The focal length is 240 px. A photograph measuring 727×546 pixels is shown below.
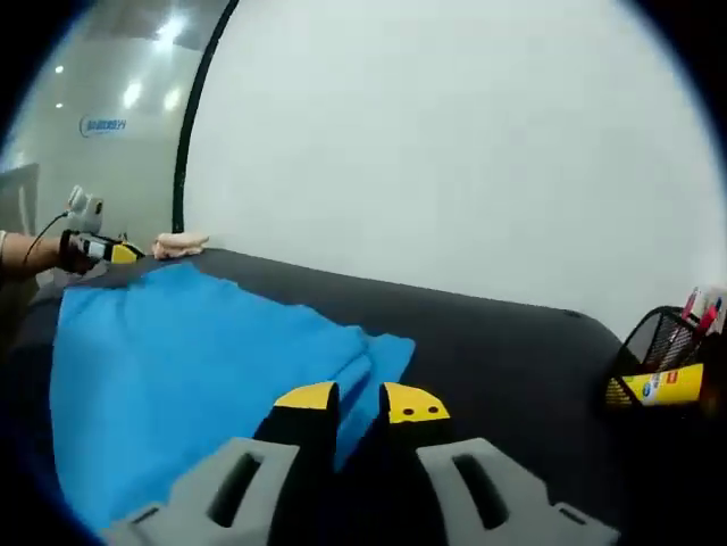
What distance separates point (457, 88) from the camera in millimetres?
329

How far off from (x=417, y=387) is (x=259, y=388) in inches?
4.82

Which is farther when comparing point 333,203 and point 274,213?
point 274,213

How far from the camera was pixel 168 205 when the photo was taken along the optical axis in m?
0.77

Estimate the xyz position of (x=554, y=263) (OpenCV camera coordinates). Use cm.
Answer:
(34.5, -1.7, 32.8)

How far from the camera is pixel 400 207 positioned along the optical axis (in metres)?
0.44

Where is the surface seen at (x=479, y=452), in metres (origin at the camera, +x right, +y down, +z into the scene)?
(0.034, 0.052, 0.049)

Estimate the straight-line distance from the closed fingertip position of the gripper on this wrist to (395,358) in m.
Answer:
0.07

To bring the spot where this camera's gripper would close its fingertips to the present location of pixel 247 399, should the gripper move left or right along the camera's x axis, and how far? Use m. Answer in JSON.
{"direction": "left", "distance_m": 0.086}

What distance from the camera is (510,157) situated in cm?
32.5

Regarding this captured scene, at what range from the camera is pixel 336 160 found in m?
0.47

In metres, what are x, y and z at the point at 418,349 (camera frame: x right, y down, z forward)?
(0.059, 0.080, 0.236)

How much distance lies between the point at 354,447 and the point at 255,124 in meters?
0.76

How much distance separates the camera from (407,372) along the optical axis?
19.7cm

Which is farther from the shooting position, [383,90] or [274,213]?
[274,213]

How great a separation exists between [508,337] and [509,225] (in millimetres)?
205

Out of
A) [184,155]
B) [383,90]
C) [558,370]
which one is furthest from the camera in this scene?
[184,155]

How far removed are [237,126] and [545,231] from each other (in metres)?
0.86

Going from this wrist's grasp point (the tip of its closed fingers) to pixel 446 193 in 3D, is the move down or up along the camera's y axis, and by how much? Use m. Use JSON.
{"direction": "up", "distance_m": 0.195}

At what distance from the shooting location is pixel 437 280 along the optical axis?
43.6 centimetres

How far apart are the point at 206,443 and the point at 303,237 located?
0.49 m

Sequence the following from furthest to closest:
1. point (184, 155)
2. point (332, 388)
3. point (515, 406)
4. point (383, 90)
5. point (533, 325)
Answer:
point (184, 155)
point (383, 90)
point (533, 325)
point (515, 406)
point (332, 388)

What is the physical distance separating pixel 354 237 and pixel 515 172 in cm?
34.0

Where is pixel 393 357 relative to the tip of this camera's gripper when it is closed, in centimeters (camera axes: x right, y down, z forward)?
(1.6, 1.7, 6.7)

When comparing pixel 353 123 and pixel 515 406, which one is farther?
pixel 353 123

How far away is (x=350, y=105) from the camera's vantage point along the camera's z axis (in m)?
0.43

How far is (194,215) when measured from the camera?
773 millimetres
